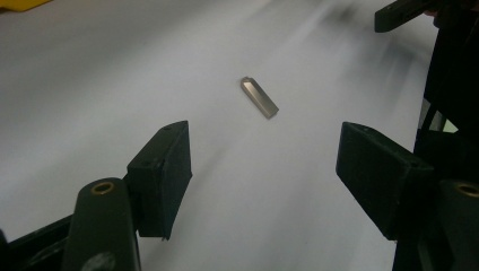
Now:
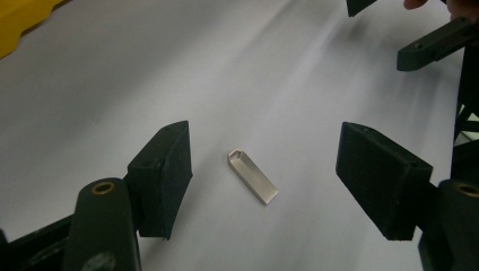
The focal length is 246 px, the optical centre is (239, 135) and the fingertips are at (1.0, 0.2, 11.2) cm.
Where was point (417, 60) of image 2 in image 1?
[389, 21]
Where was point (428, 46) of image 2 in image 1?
[397, 8]
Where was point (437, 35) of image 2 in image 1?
[404, 2]
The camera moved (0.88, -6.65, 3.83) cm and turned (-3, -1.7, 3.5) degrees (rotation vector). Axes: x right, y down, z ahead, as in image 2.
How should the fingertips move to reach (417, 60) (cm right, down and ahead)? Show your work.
Same point in image 1: (389, 21)
Lens distortion: small
With the camera's turn undone = (389, 21) rotated by (3, 1.7, -3.5) degrees = (395, -7)
Parallax in y = -7 - 60 = -67 px
Pixels from centre = -7 - 135 = -142 px
Depth = (focal length * move down - pixels from centre * move ahead) / parallax = (246 * (-6.65) - (-142) * 3.83) / (-67) = (-1635.9 - (-543.86)) / (-67) = -1092.04 / (-67) = 16.3 cm
Right of the camera: about 11.9 cm
Down from the camera: about -5.1 cm
From the fingertips = (right, down, depth) - fingertips = (11.9, -5.1, 16.3) - (1.0, 0.2, 11.2) = (10.9, -5.3, 5.1) cm
Between the fingers? no
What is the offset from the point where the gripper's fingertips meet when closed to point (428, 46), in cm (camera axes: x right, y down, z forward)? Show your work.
Same point in image 1: (397, 8)
Lens distortion: small
With the camera's turn undone = (397, 8) rotated by (3, 1.7, -3.5) degrees = (404, -22)
Parallax in y = -22 - 46 = -68 px
Pixels from centre = -22 - 135 = -157 px
Depth = (focal length * move down - pixels from centre * move ahead) / parallax = (246 * (-6.65) - (-157) * 3.83) / (-68) = (-1635.9 - (-601.31)) / (-68) = -1034.59 / (-68) = 15.2 cm
Right of the camera: about 11.8 cm
Down from the camera: about -5.6 cm
From the fingertips = (right, down, depth) - fingertips = (11.8, -5.6, 15.2) - (1.0, 0.2, 11.2) = (10.8, -5.8, 4.0) cm
Between the fingers? no
